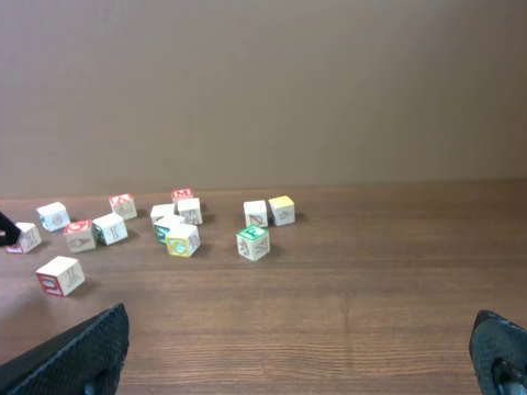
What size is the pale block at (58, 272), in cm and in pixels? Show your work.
Physical span ≈ 4.0 cm
Opposite edges: (51, 261), (71, 291)
Span in the image = √((71 − 51)² + (291 − 261)²) = 36 px
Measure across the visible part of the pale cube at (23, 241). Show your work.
Physical span ≈ 4.0 cm
Opposite edges: (23, 223), (23, 252)
Span in the image = 252 − 223 = 29 px
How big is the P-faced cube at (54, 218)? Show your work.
Physical span ≈ 3.8 cm
Opposite edges: (49, 204), (58, 229)
Span in the image = √((58 − 49)² + (229 − 204)²) = 27 px
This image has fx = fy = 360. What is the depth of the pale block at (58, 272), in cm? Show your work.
Depth = focal length × physical span / span in the image = 360 × 4.0 / 36 = 40.0 cm
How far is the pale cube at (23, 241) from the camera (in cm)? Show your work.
Depth = focal length × physical span / span in the image = 360 × 4.0 / 29 = 49.7 cm
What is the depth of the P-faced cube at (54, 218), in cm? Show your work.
Depth = focal length × physical span / span in the image = 360 × 3.8 / 27 = 50.7 cm
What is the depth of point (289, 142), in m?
0.607
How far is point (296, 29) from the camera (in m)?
0.531
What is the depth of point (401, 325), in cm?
34.0
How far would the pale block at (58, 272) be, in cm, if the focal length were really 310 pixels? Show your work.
Depth = focal length × physical span / span in the image = 310 × 4.0 / 36 = 34.4 cm
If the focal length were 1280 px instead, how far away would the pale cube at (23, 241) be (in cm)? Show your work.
Depth = focal length × physical span / span in the image = 1280 × 4.0 / 29 = 176.6 cm
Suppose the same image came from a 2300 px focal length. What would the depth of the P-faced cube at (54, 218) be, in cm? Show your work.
Depth = focal length × physical span / span in the image = 2300 × 3.8 / 27 = 323.7 cm
